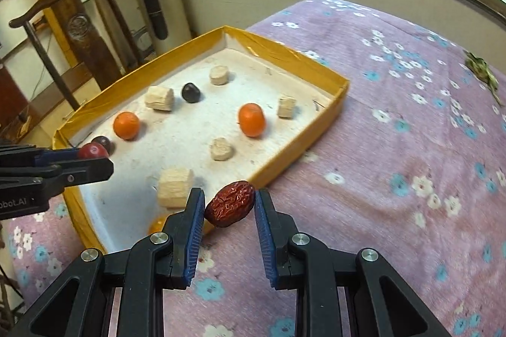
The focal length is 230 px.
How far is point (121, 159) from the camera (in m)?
0.26
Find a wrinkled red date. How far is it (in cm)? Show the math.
Position in the image: (233, 202)
Opposite edges: (212, 223), (251, 184)
Size in pixels = √((251 - 212)² + (223 - 184)²) = 55 px
True size ≈ 2.9 cm
Distance = focal length × true size / size in pixels = 230 × 2.9 / 55 = 12.1 cm
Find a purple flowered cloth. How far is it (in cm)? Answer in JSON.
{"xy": [420, 175], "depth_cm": 17.9}
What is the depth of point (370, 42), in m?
0.35
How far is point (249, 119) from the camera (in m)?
0.23
